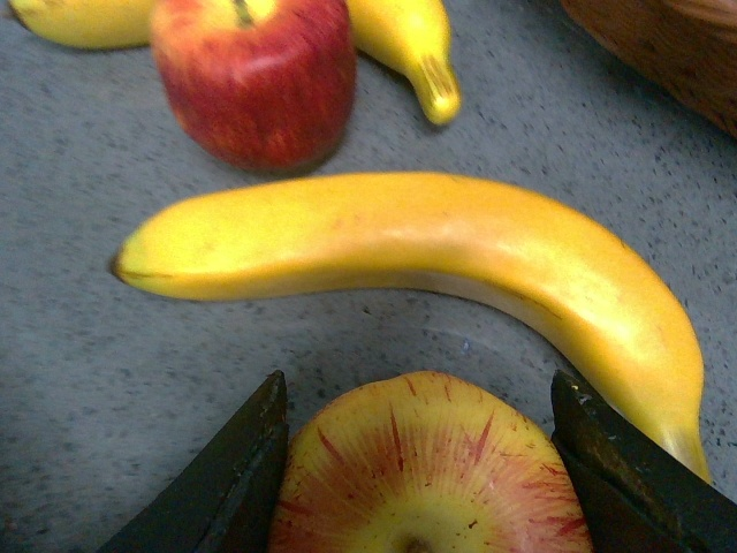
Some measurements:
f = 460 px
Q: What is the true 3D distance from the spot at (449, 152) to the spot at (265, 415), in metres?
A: 0.144 metres.
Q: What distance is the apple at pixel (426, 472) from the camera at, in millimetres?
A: 76 millimetres.
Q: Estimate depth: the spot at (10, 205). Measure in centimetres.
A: 17.7 centimetres.
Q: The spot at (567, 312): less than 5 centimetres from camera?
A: No.
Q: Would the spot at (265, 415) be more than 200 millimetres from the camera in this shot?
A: No.
